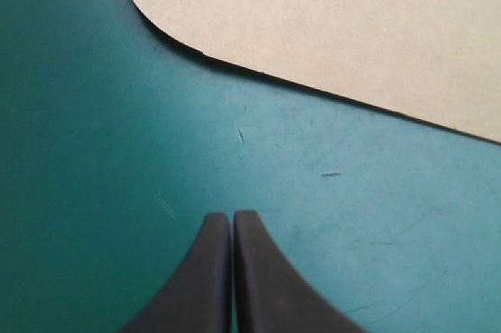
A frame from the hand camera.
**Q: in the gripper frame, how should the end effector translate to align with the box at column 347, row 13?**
68 millimetres right and 42 millimetres up should do it.

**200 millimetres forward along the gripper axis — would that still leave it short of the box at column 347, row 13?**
No.

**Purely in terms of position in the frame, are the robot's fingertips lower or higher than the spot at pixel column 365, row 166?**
In the frame, the robot's fingertips appear lower than the spot at pixel column 365, row 166.

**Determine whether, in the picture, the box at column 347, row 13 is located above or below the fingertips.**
In the picture, the box at column 347, row 13 is above the fingertips.

